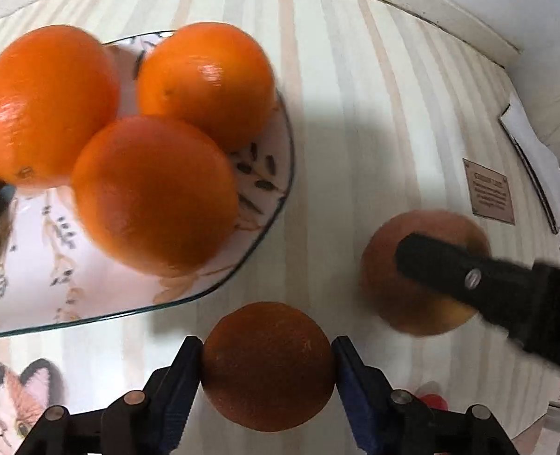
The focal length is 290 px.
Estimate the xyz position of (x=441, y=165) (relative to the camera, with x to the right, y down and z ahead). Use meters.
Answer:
(0.124, -0.051, 0.192)

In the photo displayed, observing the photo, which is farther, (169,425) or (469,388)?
(469,388)

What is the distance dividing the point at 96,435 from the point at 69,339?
0.089 m

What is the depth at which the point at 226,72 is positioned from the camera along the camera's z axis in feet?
0.311

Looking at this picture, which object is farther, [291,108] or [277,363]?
[291,108]

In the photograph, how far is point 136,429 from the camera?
54 mm

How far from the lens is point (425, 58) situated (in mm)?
223

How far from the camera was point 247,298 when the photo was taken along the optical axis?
5.53 inches

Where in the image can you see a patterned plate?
(30, 271)

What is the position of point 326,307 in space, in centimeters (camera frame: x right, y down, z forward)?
(2.5, 4.2, 14.9)

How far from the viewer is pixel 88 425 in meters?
0.053

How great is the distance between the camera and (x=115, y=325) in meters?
0.122

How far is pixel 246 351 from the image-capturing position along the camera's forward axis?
3.66 inches

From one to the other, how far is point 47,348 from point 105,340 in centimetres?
4.1

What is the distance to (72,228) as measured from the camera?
12.1 centimetres

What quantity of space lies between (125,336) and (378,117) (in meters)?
0.210

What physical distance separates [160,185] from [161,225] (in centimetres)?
1.2

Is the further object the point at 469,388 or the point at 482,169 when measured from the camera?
the point at 482,169
